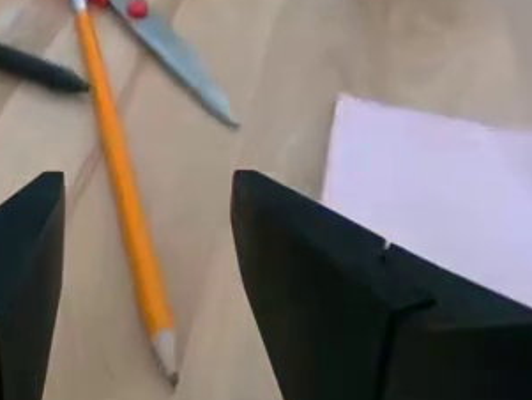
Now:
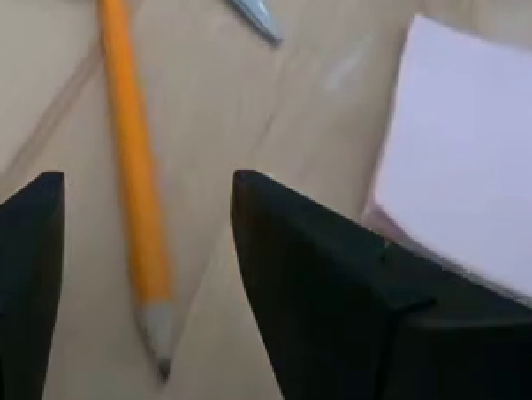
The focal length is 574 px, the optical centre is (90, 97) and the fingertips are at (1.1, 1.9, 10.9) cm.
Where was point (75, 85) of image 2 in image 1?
[84, 176]
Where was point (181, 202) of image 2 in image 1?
[174, 257]
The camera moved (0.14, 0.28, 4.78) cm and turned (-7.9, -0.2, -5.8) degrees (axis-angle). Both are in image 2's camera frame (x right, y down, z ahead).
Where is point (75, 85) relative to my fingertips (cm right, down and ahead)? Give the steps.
In image 1: (84, 176)
Lens distortion: small, but the shift is too small to rely on once the turn is undone
Estimated depth ≈ 15.4 cm
Right of the camera = (x - centre x) * depth / focal length = (75 - 90) * 15.4 / 574 = -0.4 cm
Down from the camera = (y - centre y) * depth / focal length = (85 - 97) * 15.4 / 574 = -0.3 cm
From the fingertips = (right, down, depth) - fingertips = (-0.4, -0.3, 15.4) - (1.1, 1.9, 10.9) = (-1.5, -2.2, 4.5) cm
Between the fingers? no
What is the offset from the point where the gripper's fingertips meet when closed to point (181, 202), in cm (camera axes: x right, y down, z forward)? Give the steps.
In image 1: (174, 257)
Lens distortion: small
Corrected for the turn = (174, 257) rotated by (7.9, 0.2, 5.8) degrees = (161, 182)
Disparity in x = 161 - 181 = -20 px
Pixels from centre = 161 - 90 = 71 px
Depth = (focal length * move right - pixels from centre * move ahead) / disparity = (574 * 0.14 - 71 * 4.78) / (-20) = (80.36 - 339.38) / (-20) = -259.02 / (-20) = 13.0 cm
Right of the camera = (x - centre x) * depth / focal length = (181 - 90) * 13.0 / 574 = 2.1 cm
Down from the camera = (y - centre y) * depth / focal length = (202 - 97) * 13.0 / 574 = 2.4 cm
From the fingertips = (right, down, depth) - fingertips = (2.1, 2.4, 13.0) - (1.1, 1.9, 10.9) = (1.0, 0.5, 2.1) cm
Between the fingers? no
